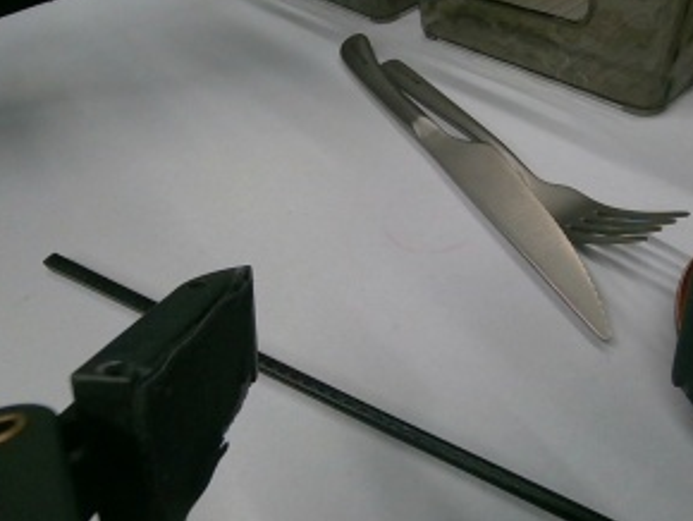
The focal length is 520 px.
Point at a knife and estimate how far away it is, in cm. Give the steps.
Position in the image: (474, 163)
Edge pixels: (470, 195), (508, 160)
Size in the image = √((508 − 470)² + (195 − 160)²) = 52 px
Real size ≈ 2.1 cm
Depth = focal length × real size ÷ size in the image = 520 × 2.1 ÷ 52 = 21.0 cm
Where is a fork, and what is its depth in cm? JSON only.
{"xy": [598, 223], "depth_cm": 17.6}
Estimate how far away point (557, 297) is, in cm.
16.3
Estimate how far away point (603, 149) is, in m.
0.208
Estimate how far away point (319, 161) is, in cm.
23.3
